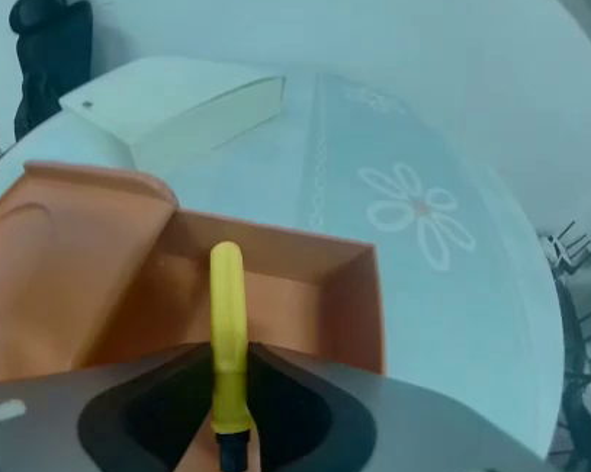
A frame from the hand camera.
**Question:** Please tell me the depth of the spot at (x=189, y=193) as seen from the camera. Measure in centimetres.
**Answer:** Around 19.8 centimetres.

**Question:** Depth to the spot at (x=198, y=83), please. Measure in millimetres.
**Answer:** 231 millimetres.

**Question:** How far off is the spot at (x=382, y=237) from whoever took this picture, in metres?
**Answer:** It's roughly 0.217 metres from the lens.

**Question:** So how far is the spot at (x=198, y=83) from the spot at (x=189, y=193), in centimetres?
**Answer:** Around 16.0 centimetres.

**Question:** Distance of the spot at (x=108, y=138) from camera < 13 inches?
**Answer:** Yes.

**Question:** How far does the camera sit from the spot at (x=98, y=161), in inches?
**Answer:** Its depth is about 8.1 inches.

